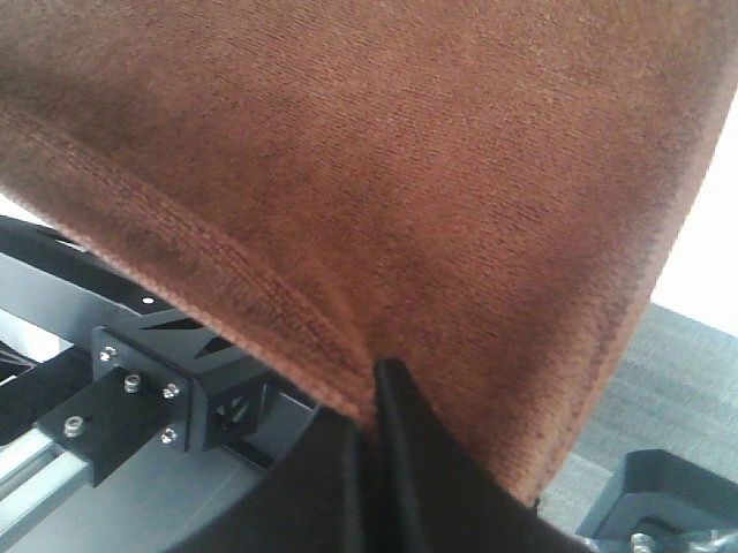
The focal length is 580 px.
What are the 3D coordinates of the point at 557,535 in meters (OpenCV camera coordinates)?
(0.021, 0.031, 0.064)

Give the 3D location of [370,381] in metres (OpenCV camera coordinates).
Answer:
(0.000, 0.023, 0.106)

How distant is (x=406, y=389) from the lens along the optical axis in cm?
10.3

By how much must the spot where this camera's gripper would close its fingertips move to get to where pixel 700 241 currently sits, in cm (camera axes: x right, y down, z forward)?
(12.7, -3.7, 10.3)

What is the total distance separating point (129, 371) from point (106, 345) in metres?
0.019

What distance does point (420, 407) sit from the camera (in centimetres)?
9.6

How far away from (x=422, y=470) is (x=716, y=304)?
200 millimetres

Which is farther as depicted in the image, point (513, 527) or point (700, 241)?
point (700, 241)

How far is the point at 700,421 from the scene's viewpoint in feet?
4.063

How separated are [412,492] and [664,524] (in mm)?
222

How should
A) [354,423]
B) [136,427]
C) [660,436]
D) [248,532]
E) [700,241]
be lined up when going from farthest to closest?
[660,436] > [136,427] > [700,241] > [354,423] > [248,532]

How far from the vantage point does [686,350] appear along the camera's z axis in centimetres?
119.2

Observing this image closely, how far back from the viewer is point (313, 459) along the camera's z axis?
81 mm

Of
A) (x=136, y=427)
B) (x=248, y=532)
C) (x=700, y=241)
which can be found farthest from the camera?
(x=136, y=427)

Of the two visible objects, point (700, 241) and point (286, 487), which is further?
point (700, 241)

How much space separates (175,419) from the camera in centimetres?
31.0

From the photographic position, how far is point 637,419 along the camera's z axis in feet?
4.257

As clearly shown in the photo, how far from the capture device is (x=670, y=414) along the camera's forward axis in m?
1.258

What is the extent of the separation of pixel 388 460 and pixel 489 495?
2.1 cm

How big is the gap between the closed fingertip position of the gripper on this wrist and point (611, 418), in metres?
1.367

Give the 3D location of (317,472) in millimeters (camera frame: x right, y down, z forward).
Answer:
(-7, 29, 77)

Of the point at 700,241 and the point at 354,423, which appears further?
the point at 700,241

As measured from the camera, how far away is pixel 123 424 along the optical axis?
0.285m

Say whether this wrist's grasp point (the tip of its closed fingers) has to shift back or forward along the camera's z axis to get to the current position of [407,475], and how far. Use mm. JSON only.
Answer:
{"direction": "back", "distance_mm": 43}

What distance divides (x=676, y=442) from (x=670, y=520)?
1.213 meters

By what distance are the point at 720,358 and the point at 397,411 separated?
1.299m

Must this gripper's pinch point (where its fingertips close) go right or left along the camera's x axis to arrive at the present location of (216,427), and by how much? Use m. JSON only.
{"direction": "left", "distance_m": 0.083}
